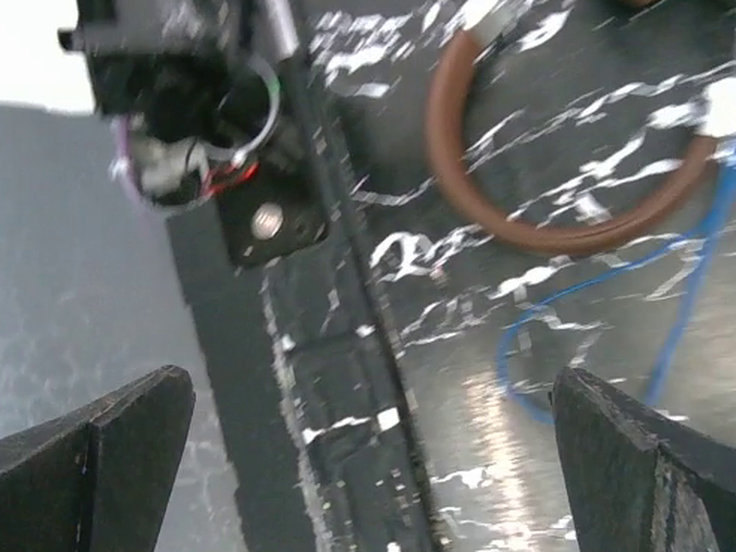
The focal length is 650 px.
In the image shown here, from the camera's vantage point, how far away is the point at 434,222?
0.38 metres

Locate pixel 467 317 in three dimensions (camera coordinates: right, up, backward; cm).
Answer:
(5.7, -2.4, -36.7)

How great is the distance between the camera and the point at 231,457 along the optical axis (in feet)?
1.35

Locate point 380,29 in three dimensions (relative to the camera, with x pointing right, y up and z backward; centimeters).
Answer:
(0.8, 15.2, -40.8)

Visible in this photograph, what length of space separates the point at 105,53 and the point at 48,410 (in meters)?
0.28

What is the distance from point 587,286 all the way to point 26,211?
0.41m

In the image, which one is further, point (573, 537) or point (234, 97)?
point (234, 97)

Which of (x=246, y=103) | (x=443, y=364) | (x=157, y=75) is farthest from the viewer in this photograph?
(x=246, y=103)

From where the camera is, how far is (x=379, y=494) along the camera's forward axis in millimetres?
375

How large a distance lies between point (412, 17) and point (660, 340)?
0.24 meters

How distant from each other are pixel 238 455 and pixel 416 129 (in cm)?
23.0

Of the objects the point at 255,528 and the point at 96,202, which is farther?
the point at 96,202

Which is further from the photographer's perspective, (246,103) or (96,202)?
(96,202)

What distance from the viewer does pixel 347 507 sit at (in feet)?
1.25

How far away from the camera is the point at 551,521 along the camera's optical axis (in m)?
0.34

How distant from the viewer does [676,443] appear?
0.300 ft

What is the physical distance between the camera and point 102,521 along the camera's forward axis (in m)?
0.10

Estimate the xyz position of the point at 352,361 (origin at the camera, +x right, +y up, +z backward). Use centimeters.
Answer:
(-0.9, -5.2, -39.1)

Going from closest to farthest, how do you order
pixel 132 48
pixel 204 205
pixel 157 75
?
pixel 132 48, pixel 157 75, pixel 204 205

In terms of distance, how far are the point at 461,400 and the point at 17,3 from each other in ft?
0.93

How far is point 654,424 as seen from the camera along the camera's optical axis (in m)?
0.10

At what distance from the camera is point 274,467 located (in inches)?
15.68

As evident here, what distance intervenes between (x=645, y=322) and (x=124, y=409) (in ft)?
0.94
